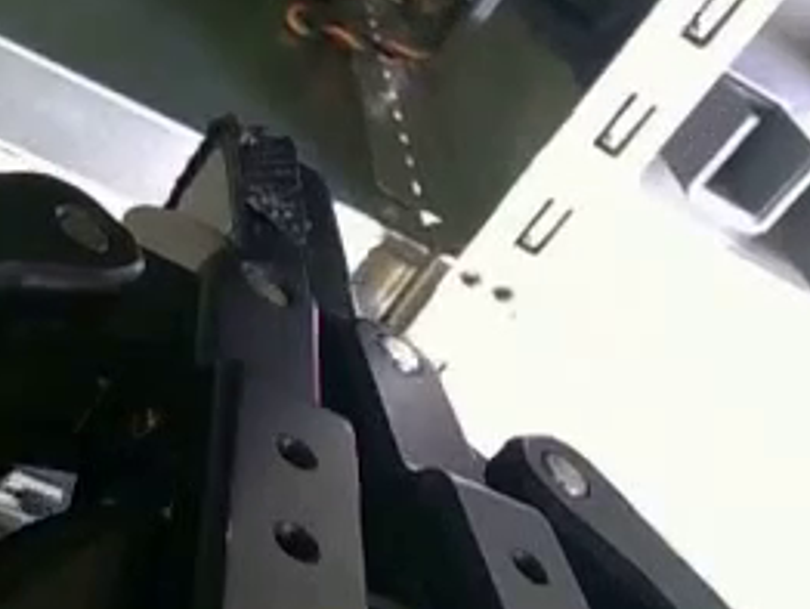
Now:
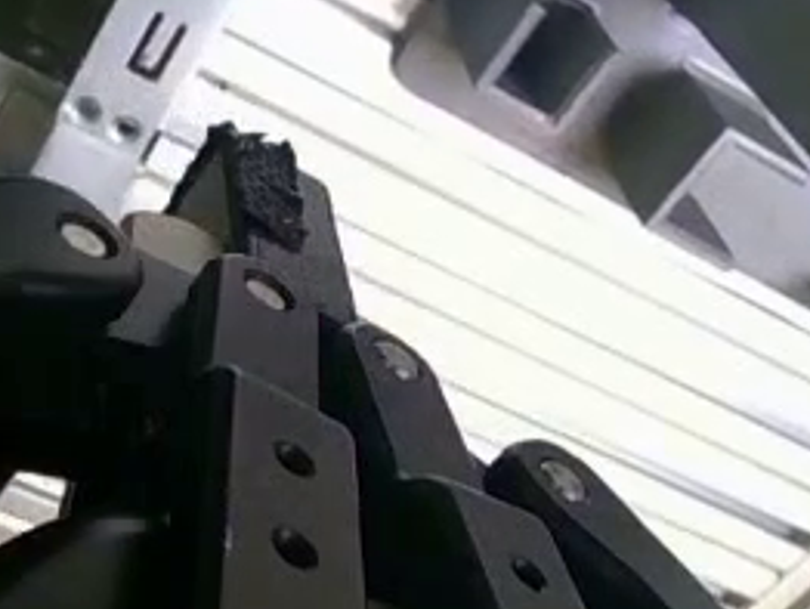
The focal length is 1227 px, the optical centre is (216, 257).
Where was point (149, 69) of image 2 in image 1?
[534, 245]
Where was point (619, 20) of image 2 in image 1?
out of view
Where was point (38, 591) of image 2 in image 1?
on the gripper
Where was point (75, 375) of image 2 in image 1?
on the gripper
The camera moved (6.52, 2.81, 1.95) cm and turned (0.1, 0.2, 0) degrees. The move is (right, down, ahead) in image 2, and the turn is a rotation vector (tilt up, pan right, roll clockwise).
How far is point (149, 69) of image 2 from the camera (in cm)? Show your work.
In image 1: (534, 245)
Lens distortion: small
Corrected for the turn = (534, 245) rotated by (-0.1, -0.2, 0) degrees = (529, 247)
Parallax in x = 529 - 149 = 380 px
Pixels from centre = 529 - 216 = 313 px
Depth = (focal length · move right - pixels from centre · move ahead) / parallax = (1227 · 6.52 - 313 · 1.95) / 380 = (8000.04 - 610.35) / 380 = 7389.69 / 380 = 19.4 cm
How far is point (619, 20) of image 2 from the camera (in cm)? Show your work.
In image 1: out of view, so can't triangulate
Depth ≈ 36.1 cm
